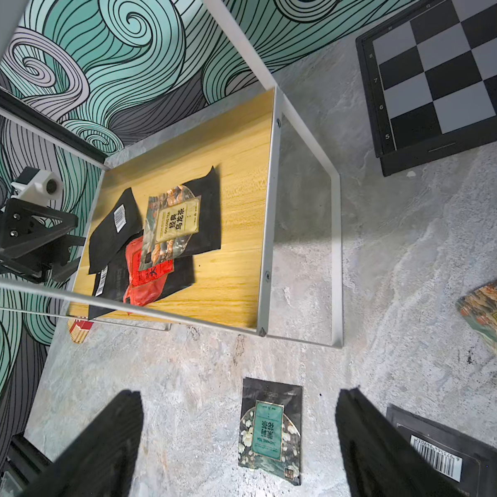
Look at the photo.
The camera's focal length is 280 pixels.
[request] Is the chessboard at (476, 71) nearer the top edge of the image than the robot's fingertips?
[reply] yes
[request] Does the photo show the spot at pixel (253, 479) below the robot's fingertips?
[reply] yes
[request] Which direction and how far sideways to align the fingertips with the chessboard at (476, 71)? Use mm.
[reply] right: 229 millimeters
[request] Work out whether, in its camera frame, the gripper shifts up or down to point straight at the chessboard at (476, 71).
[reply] up
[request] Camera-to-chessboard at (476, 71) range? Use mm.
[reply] ~266 millimeters
